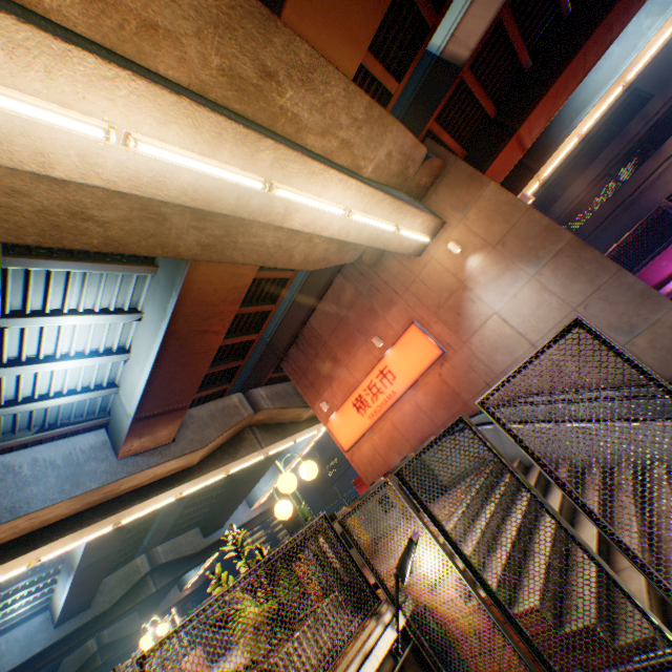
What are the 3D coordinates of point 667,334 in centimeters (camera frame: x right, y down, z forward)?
(854, -4, 866)

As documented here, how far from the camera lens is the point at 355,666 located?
3.54 meters

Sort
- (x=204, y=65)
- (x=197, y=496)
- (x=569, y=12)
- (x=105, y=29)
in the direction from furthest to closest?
1. (x=197, y=496)
2. (x=569, y=12)
3. (x=204, y=65)
4. (x=105, y=29)

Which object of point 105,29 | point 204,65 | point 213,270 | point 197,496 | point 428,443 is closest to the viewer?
point 428,443

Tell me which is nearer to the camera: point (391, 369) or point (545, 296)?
point (545, 296)

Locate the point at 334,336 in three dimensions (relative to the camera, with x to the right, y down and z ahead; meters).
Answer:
(-0.07, 0.02, 15.48)

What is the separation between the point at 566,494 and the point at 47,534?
1511cm

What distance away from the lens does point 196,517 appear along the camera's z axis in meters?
31.2

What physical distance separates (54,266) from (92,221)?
10.6 ft

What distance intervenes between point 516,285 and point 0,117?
38.5 ft

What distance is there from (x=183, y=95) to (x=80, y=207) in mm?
2357

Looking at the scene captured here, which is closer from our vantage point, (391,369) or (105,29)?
(105,29)

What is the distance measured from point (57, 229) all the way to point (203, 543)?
34.8 m

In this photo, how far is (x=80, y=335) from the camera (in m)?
9.72

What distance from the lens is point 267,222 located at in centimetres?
685

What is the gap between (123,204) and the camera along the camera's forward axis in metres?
5.53

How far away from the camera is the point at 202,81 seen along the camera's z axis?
4973mm

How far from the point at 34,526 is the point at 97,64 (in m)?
13.7

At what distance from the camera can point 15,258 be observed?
699cm

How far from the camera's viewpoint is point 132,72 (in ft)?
13.1

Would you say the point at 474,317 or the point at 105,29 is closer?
the point at 105,29

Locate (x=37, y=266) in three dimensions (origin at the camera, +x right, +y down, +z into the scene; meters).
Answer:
(-6.54, -1.53, 7.35)

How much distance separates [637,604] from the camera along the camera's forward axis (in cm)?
265
